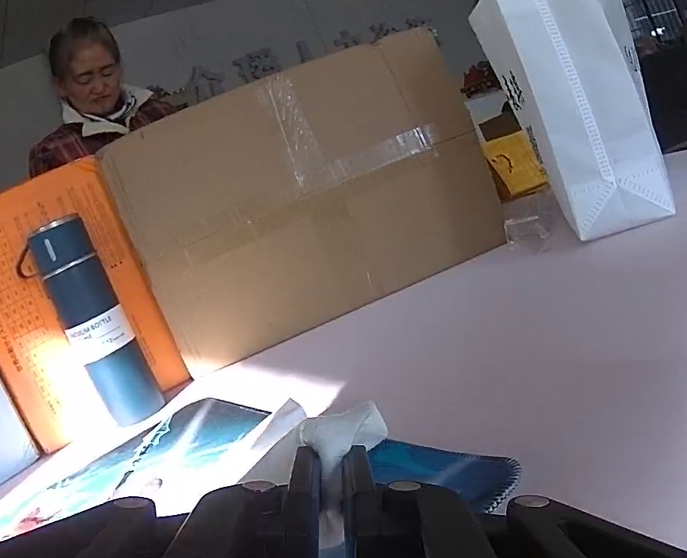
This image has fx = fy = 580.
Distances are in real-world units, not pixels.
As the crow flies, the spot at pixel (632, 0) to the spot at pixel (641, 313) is 6.18 meters.
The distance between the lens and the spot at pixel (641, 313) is 0.34 meters.
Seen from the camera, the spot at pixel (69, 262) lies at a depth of 0.52 meters.
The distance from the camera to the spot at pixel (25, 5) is 2.91 meters.
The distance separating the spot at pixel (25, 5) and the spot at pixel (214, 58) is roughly 1.74 meters.
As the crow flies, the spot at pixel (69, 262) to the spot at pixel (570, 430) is 0.47 meters.
